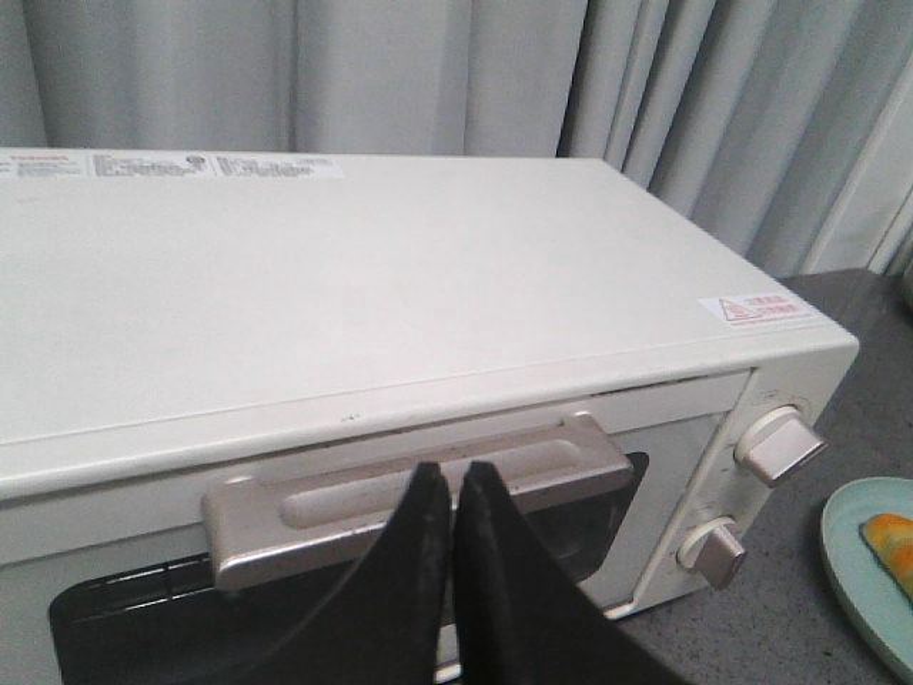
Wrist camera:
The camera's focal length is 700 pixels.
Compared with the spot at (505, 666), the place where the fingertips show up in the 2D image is higher.
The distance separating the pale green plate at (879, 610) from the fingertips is 16.8 inches.
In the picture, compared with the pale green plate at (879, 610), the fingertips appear higher.
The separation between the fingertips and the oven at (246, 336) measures 5.4 inches.
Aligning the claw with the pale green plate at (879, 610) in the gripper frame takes 10.2 inches to the right and 9.6 inches down.
